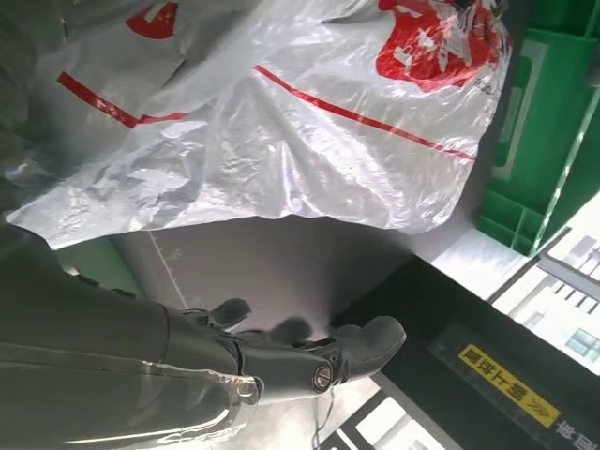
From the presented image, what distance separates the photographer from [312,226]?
0.354 metres

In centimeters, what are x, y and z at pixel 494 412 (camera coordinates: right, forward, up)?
(17.6, 36.2, -17.1)

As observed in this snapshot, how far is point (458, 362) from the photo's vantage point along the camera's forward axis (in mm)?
402

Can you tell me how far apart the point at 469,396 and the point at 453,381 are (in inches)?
0.74

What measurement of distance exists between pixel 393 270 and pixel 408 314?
62 millimetres

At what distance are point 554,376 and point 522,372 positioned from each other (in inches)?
1.11

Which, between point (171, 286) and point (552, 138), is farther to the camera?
point (552, 138)

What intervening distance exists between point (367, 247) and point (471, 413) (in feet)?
0.599

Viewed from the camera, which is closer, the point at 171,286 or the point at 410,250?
the point at 171,286

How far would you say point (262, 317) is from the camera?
369 millimetres

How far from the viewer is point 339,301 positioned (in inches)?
17.53

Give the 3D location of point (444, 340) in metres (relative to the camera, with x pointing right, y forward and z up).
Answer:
(0.152, 0.421, -0.121)

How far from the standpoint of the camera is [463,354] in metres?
0.407

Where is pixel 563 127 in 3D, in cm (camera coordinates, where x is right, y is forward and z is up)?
(29.7, 45.4, 11.0)

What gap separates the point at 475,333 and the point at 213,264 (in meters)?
0.290

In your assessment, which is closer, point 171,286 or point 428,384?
point 171,286

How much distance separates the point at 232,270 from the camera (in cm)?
31.5

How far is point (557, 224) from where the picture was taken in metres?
0.595

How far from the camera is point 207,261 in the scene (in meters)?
0.295

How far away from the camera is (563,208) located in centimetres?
59.9

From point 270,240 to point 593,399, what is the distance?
0.326 metres
